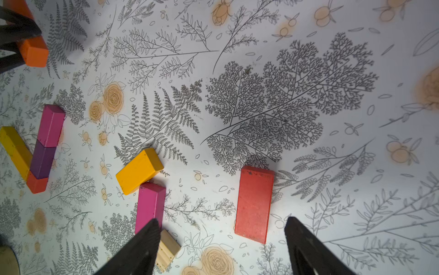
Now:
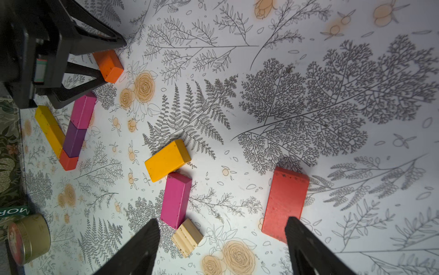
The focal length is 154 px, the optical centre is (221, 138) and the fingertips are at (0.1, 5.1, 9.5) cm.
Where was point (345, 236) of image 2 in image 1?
[314, 227]
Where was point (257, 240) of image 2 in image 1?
[233, 243]
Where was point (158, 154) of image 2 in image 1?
[129, 165]
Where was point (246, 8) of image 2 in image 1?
[204, 17]
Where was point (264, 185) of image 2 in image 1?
[235, 186]
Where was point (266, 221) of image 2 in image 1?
[238, 222]
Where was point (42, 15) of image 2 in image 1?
out of view
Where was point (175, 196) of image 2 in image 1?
[148, 208]
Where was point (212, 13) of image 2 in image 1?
[174, 23]
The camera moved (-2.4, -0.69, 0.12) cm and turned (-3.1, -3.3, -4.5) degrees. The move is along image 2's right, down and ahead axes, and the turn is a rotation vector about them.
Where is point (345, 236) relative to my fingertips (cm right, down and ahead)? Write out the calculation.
In image 1: (314, 227)
Lens distortion: small
Corrected for the turn = (314, 227) rotated by (3.1, 3.3, 4.5) degrees = (316, 226)
Shift in x = 316 - 345 = -29 px
Pixels from centre = 316 - 221 = 95 px
Depth = (focal length × move right - pixels from centre × move ahead) / shift = (154 × (-2.4) - 95 × 0.12) / (-29) = (-369.6 - 11.4) / (-29) = -381 / (-29) = 13.1 cm
Right of the camera ≈ 10.6 cm
Down from the camera ≈ 7.7 cm
From the fingertips = (right, down, depth) - fingertips = (10.6, 7.7, 13.1) - (0.1, 5.1, 9.5) = (10.5, 2.6, 3.6) cm
Between the fingers? no
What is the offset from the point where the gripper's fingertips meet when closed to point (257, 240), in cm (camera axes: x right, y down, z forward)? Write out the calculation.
In image 1: (233, 243)
Lens distortion: small
Corrected for the turn = (233, 243) rotated by (3.1, 3.3, 4.5) degrees = (234, 233)
Shift in x = 234 - 257 = -23 px
Pixels from centre = 234 - 221 = 13 px
Depth = (focal length × move right - pixels from centre × move ahead) / shift = (154 × (-2.4) - 13 × 0.12) / (-23) = (-369.6 - 1.56) / (-23) = -371.16 / (-23) = 16.1 cm
Right of the camera ≈ 3.8 cm
Down from the camera ≈ 9.8 cm
From the fingertips = (right, down, depth) - fingertips = (3.8, 9.8, 16.1) - (0.1, 5.1, 9.5) = (3.7, 4.7, 6.6) cm
Between the fingers? no
